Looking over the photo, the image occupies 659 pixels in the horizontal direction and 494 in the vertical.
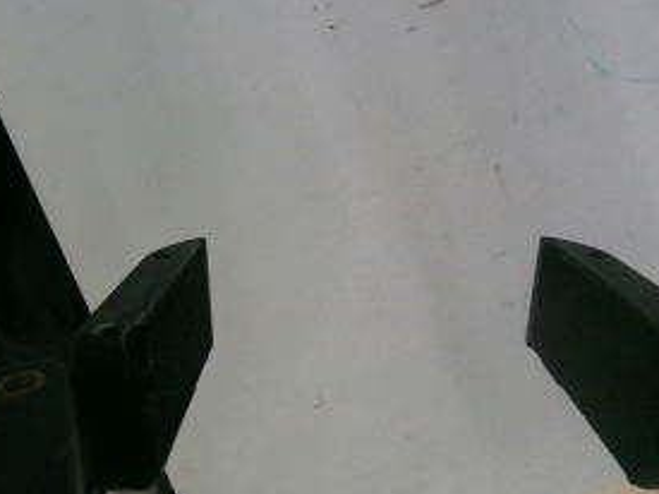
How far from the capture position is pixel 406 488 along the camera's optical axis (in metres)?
0.298

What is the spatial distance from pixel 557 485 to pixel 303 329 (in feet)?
0.550

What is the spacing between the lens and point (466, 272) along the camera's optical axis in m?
0.282

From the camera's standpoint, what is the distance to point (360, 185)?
0.916 ft

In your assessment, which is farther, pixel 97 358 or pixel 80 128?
pixel 80 128

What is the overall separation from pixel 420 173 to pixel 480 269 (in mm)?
61

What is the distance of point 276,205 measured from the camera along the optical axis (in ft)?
0.927

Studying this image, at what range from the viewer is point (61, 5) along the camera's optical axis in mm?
278

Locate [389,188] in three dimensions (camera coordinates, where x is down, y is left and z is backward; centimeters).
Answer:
(-3.1, -3.2, -27.9)

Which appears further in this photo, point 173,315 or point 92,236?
point 92,236

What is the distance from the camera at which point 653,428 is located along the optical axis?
0.233ft

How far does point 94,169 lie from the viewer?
0.287 metres

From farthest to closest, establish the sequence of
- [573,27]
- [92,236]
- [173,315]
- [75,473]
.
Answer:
1. [92,236]
2. [573,27]
3. [173,315]
4. [75,473]

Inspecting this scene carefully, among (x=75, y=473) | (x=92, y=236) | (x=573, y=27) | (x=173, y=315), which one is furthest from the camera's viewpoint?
(x=92, y=236)

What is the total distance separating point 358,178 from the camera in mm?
279

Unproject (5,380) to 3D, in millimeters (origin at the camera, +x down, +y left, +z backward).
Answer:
(17, 42, -67)

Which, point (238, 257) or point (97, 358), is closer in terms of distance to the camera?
point (97, 358)

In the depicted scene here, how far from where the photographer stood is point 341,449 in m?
0.297

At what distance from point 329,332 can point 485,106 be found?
146mm

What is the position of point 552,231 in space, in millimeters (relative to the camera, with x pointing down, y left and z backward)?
(-8, -118, -277)

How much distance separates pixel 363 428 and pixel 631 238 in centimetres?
17.7

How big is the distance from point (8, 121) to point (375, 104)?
8.03 inches

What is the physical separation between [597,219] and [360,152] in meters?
0.130
